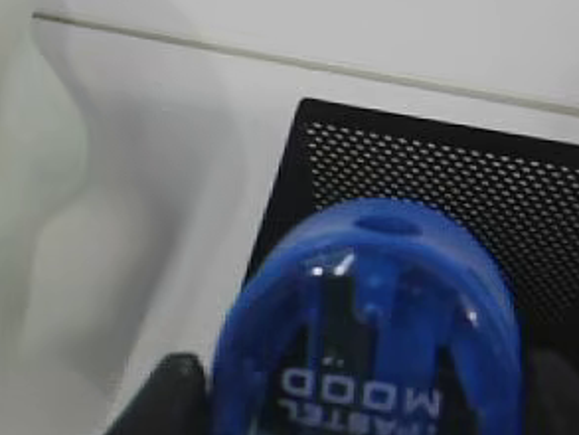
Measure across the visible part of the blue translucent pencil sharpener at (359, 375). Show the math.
Actual size ≈ 3.4 cm
Endpoints: (214, 370), (520, 382)
Size in the image = √((520 - 214)² + (382 - 370)²) = 306 px
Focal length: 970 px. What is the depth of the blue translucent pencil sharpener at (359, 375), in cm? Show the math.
Distance = focal length · actual size / size in the image = 970 · 3.4 / 306 = 10.8 cm
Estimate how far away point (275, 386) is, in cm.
11.1
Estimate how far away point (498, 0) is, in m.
0.366
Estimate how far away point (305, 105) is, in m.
0.207
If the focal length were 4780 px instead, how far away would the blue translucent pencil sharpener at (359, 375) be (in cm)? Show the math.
Distance = focal length · actual size / size in the image = 4780 · 3.4 / 306 = 53.1 cm
